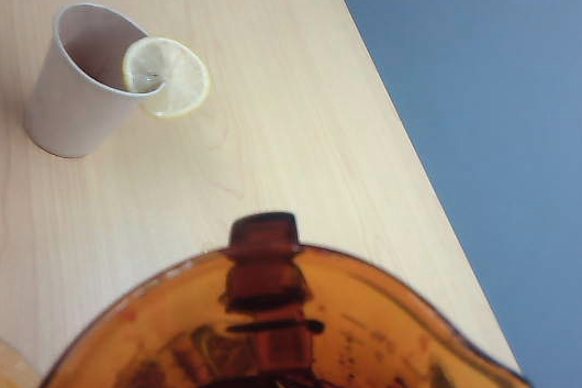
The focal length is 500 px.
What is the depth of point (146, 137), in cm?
42.7
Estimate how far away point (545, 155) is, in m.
1.413
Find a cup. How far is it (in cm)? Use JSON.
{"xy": [79, 103], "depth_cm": 31.6}
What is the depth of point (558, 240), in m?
1.348
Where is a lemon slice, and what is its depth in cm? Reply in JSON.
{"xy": [157, 62], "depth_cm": 34.2}
